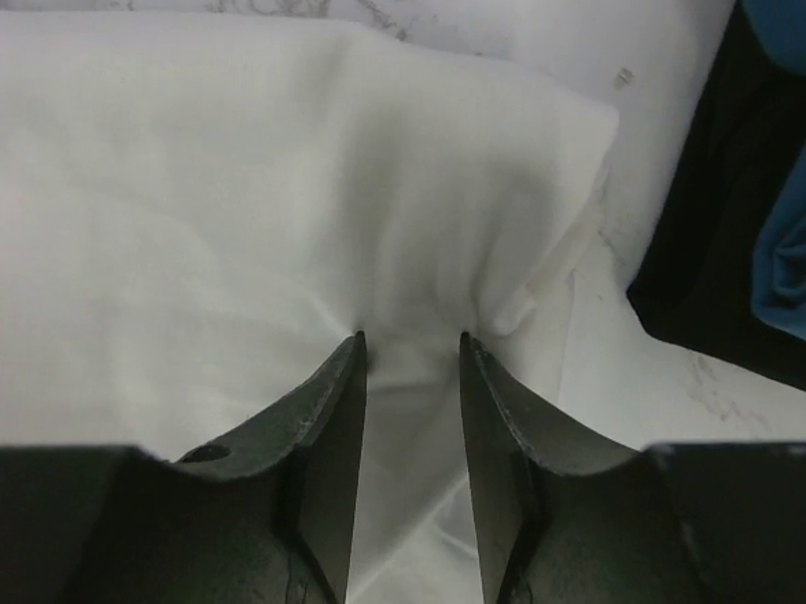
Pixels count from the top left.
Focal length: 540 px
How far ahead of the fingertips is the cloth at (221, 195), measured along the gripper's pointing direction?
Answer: approximately 3.4 centimetres
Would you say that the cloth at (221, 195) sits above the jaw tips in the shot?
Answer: yes
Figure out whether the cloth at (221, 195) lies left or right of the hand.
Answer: left
